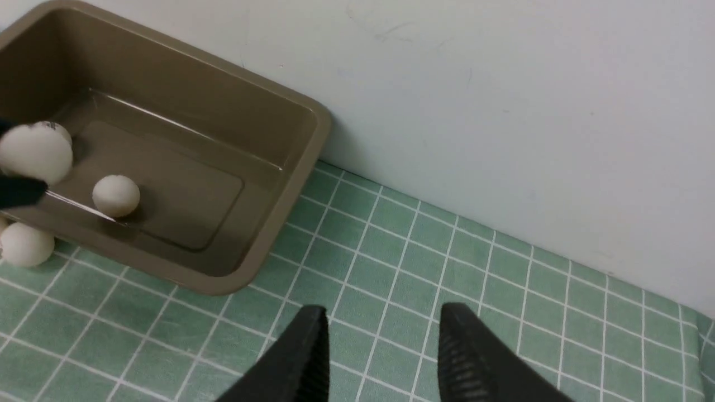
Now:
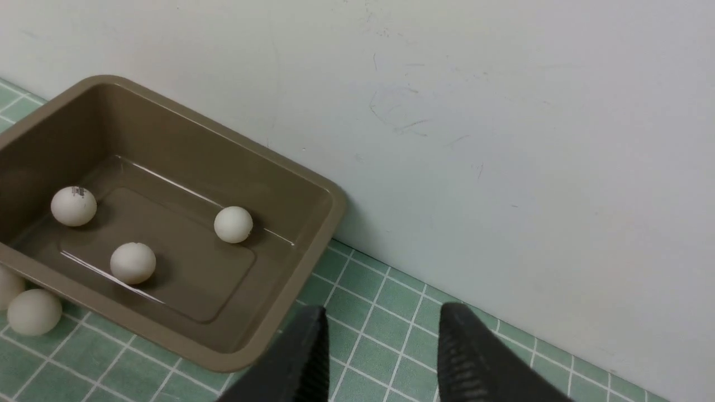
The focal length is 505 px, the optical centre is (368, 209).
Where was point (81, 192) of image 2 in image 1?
[53, 126]
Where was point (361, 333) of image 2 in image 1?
[356, 252]
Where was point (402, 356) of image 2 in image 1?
[399, 271]
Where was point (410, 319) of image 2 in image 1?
[405, 236]
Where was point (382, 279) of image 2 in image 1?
[375, 198]
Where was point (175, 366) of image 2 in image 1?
[171, 294]
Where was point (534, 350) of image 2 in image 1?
[531, 257]
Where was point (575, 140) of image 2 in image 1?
[567, 30]
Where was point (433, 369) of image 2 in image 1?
[431, 282]
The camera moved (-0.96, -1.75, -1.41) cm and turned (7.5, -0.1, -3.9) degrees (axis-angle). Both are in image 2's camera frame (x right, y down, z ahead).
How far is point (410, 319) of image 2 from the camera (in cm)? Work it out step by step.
Match in image 1: (405, 236)
Lens distortion: small
With the camera's turn undone = (405, 236) rotated by (-7.5, 0.1, 3.9) degrees = (402, 306)
Parallax in y = 306 - 319 = -13 px
Pixels from centre = 306 - 209 = 97 px
Depth = (focal length * move down - pixels from centre * move ahead) / parallax = (505 * (-1.75) - 97 * (-1.41)) / (-13) = (-883.75 - (-136.77)) / (-13) = -746.98 / (-13) = 57.5 cm
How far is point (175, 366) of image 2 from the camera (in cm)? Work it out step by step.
Match in image 1: (171, 294)
Lens distortion: small
With the camera's turn undone = (171, 294) rotated by (-7.5, 0.1, 3.9) degrees = (158, 350)
Parallax in x = 158 - 175 = -17 px
Pixels from centre = 158 - 368 = -210 px
Depth = (focal length * move right - pixels from centre * move ahead) / parallax = (505 * (-0.96) - (-210) * (-1.41)) / (-17) = (-484.8 - 296.1) / (-17) = -780.9 / (-17) = 45.9 cm
